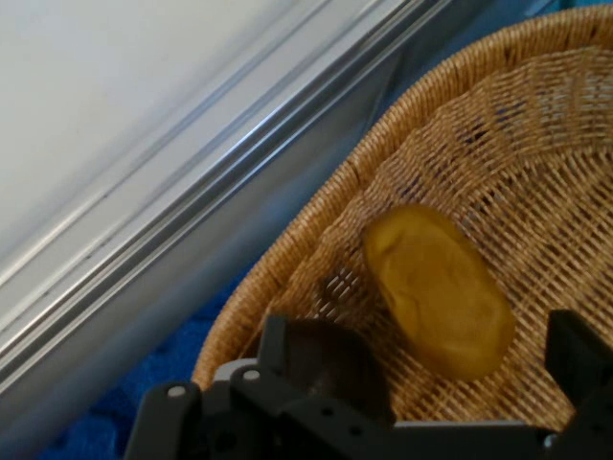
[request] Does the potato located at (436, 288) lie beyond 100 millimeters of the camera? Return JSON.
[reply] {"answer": true}
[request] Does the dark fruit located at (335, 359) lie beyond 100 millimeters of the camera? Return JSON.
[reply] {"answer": true}
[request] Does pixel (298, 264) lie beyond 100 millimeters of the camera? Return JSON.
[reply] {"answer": true}
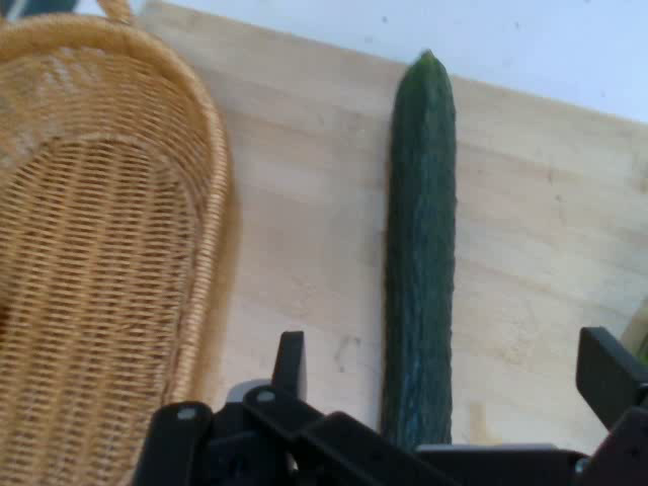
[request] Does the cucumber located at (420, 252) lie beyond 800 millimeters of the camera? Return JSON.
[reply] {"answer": false}
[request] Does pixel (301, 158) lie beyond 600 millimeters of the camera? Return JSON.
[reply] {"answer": false}
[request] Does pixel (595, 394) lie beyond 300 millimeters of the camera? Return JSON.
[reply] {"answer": false}
